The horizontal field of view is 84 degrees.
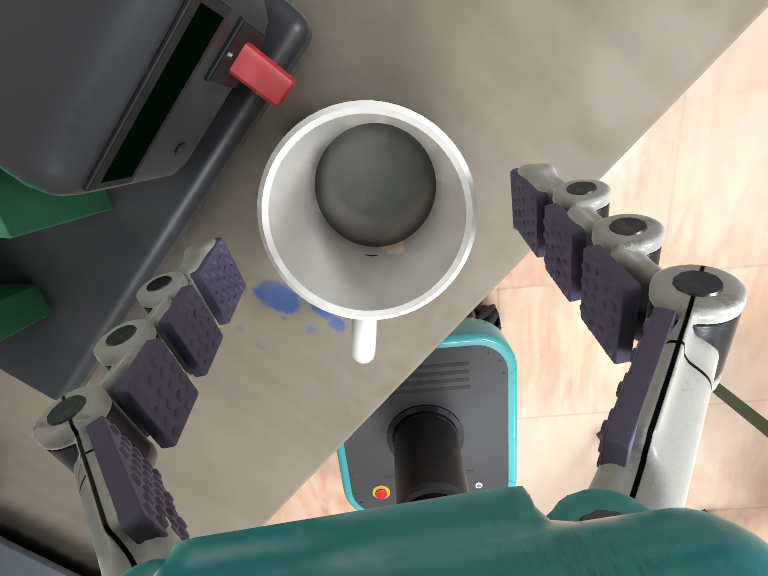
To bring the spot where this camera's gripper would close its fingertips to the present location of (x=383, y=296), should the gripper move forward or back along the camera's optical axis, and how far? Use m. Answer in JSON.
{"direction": "forward", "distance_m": 0.031}

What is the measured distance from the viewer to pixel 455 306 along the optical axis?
26.9 cm

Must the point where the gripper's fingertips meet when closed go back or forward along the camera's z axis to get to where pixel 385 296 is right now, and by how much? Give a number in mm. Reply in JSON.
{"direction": "forward", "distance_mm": 30}

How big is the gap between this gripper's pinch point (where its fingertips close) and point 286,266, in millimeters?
36

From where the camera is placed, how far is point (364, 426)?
1.08 meters

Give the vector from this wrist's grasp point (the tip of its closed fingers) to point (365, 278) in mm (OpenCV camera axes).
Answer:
(-4, 12, 52)

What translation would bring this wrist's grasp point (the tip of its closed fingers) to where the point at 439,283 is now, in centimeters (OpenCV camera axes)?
(2.6, 1.5, 1.4)

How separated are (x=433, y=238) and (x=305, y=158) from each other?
0.07 meters

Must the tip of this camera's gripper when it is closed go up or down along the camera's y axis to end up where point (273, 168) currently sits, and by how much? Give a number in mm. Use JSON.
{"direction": "up", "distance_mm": 25}

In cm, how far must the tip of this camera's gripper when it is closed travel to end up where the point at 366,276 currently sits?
5.6

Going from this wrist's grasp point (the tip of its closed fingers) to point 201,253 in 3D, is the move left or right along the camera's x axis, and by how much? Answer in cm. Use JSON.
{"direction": "left", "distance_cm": 5.6}

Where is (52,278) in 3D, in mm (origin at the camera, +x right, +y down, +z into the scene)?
(-183, -5, 234)

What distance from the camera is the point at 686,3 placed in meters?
0.21

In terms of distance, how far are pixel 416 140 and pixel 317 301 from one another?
11.4 centimetres

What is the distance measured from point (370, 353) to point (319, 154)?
108 mm

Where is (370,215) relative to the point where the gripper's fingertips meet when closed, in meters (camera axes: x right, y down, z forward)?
(-0.003, -0.025, 0.095)

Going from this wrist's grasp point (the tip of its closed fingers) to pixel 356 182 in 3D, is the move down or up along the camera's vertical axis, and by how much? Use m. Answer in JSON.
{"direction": "up", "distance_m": 0.042}

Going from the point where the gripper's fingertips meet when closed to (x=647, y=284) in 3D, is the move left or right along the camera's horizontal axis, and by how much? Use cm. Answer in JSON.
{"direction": "right", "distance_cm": 6.0}

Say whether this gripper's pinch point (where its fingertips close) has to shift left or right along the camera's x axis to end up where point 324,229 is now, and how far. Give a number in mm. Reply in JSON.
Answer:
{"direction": "left", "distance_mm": 27}

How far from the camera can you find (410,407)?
1.06 meters
